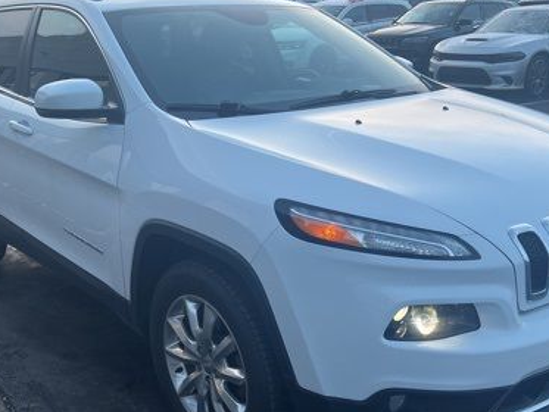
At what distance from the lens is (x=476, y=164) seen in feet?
9.74

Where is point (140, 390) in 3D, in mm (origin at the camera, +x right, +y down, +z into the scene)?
(-645, 890, 3967)

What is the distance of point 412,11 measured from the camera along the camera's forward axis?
1746 centimetres

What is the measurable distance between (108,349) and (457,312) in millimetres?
2408

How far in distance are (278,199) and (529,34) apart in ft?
41.1

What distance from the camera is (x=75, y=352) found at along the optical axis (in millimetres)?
4400

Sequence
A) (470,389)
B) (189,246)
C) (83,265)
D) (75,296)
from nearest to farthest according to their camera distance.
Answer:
(470,389), (189,246), (83,265), (75,296)

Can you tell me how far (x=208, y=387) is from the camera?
3.26m

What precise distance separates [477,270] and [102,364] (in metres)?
2.37

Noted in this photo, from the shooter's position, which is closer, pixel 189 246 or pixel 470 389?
pixel 470 389

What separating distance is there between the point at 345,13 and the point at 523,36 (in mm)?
5938

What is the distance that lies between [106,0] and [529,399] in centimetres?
269

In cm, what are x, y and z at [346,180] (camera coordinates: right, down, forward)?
(24, -9, 277)

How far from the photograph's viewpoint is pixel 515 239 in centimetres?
263

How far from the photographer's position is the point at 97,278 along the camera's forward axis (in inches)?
151

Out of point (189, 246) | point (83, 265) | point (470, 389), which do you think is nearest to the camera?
point (470, 389)

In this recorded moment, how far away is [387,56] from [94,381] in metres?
2.38

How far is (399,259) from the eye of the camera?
2.54 metres

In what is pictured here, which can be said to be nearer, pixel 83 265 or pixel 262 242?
pixel 262 242

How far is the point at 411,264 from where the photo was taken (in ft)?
8.31

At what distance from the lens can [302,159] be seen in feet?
9.56

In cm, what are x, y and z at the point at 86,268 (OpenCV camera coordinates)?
(-90, 30, 394)

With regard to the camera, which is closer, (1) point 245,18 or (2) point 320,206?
(2) point 320,206
